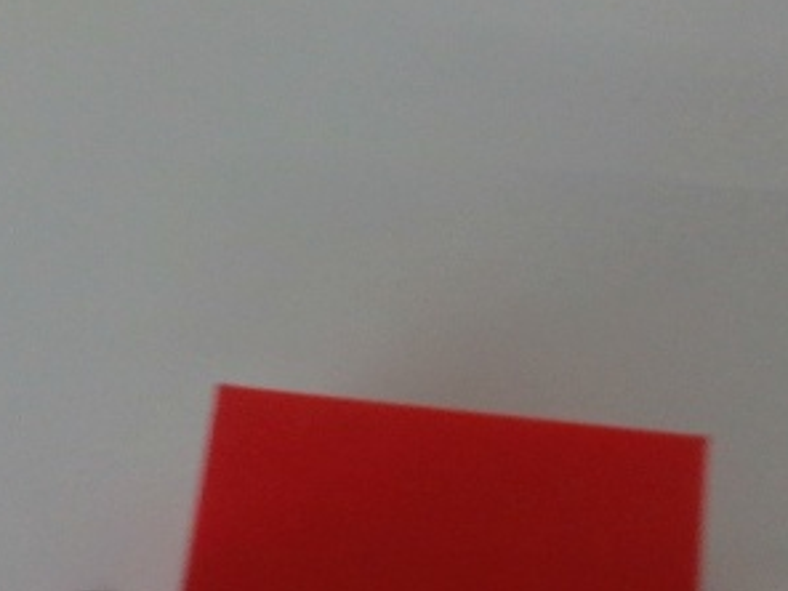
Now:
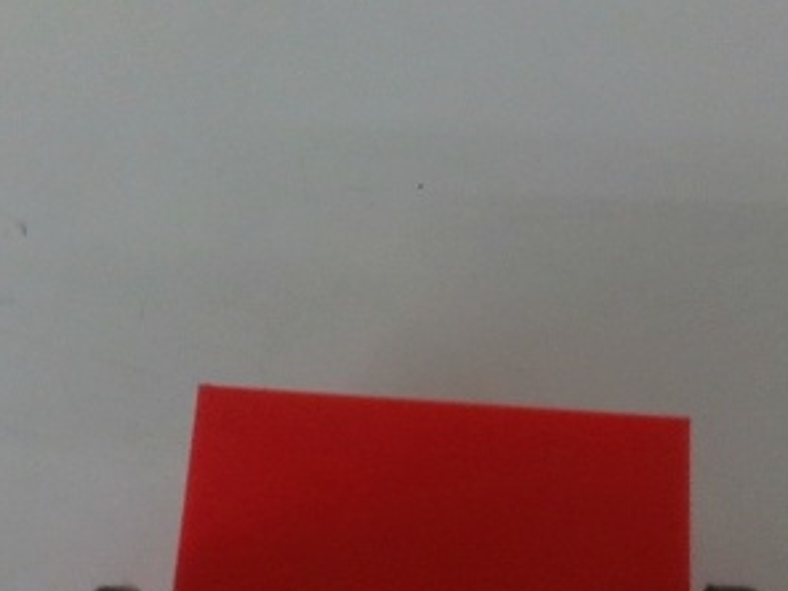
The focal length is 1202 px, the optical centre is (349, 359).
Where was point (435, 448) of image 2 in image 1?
moved
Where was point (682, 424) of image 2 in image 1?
moved
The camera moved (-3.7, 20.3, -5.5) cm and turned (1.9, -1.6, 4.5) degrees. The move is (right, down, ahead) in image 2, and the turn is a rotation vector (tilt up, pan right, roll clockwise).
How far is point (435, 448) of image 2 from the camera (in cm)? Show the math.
Same point in image 1: it moved, so can't triangulate
Depth ~ 11.9 cm
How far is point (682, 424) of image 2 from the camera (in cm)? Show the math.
Same point in image 1: it moved, so can't triangulate
Depth ~ 12.1 cm
